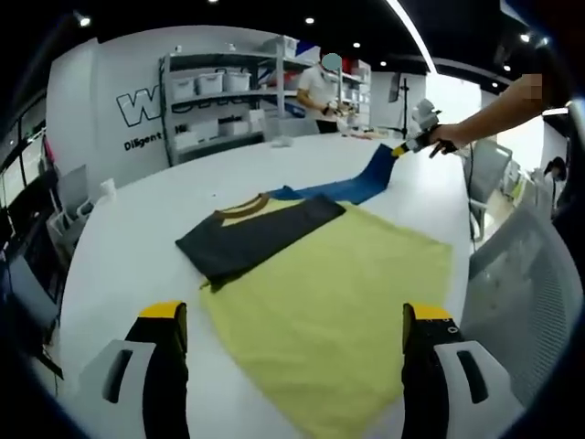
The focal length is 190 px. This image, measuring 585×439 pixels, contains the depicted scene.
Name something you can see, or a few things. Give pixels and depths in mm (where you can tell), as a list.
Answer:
- dark grey sleeve [257,233]: 333 mm
- white table [128,238]
- person [320,87]: 1488 mm
- blue sleeve [352,186]: 519 mm
- grey mesh chair [521,274]

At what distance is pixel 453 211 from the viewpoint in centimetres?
39.7

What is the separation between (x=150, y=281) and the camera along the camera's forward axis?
0.757 feet

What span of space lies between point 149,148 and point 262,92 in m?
1.610

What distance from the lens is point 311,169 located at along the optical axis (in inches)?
25.96

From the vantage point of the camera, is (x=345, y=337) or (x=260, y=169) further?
(x=260, y=169)

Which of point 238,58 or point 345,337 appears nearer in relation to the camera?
point 345,337

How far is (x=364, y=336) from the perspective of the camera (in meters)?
0.172

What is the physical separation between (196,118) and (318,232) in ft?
8.709

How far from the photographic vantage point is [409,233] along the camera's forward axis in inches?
12.90

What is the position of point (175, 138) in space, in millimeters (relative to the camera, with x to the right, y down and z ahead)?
(-1252, -825, 1599)

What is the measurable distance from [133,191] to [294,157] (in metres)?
0.718

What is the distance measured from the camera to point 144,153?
5.832 ft

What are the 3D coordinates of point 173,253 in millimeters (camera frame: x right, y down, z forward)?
(-217, 62, 290)

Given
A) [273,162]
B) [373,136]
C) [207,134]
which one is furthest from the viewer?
[207,134]

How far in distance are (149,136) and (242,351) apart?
2.647 meters

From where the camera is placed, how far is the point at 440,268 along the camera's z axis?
0.795 ft

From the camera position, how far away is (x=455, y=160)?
1.055 meters
